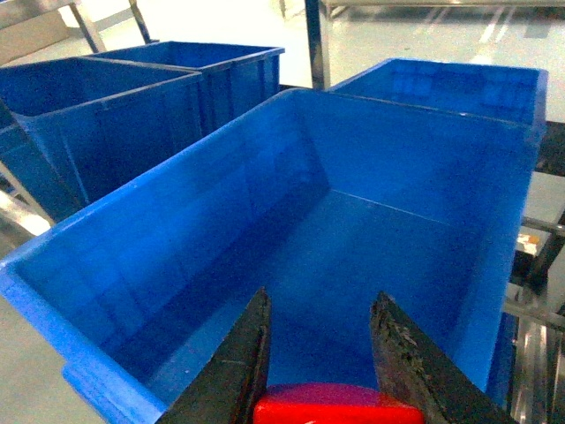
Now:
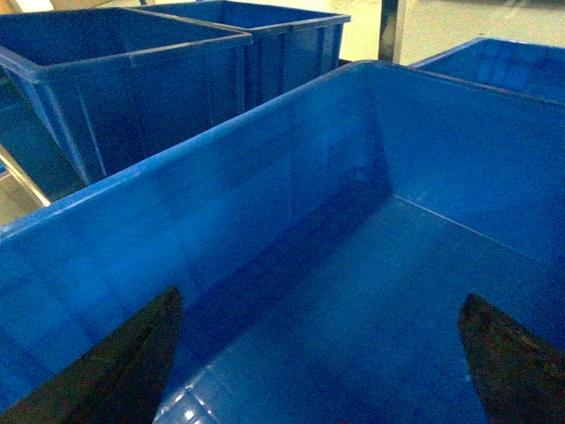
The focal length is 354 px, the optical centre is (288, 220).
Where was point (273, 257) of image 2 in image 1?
[240, 247]
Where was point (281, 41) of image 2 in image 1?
[227, 75]
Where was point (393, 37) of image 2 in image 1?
[321, 62]
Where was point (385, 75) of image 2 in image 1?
[309, 98]
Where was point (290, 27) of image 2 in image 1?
[234, 63]
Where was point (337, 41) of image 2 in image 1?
[276, 70]
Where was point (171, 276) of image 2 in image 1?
[163, 264]
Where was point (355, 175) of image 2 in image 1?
[299, 177]
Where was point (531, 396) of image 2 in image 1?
on the gripper
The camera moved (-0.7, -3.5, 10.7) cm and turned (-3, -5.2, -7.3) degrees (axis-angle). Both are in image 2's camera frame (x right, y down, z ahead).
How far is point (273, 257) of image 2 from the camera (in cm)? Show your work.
In image 1: (240, 247)
Lens distortion: small
With the camera's turn undone = (240, 247) rotated by (3, 5.2, 7.3) degrees = (271, 224)
Parallax in y = 224 - 257 = -33 px
Pixels from centre = 224 - 220 = 4 px
Depth = (focal length × move down - pixels from centre × move ahead) / parallax = (354 × (-3.5) - 4 × 10.7) / (-33) = (-1239 - 42.8) / (-33) = -1281.8 / (-33) = 38.8 cm
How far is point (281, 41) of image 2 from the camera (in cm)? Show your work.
In image 1: (227, 75)
Lens distortion: small
With the camera's turn undone = (227, 75) rotated by (3, 5.2, 7.3) degrees = (279, 50)
Parallax in y = 50 - 41 = 9 px, too small to triangulate
Depth by eye ≈ 71.6 cm
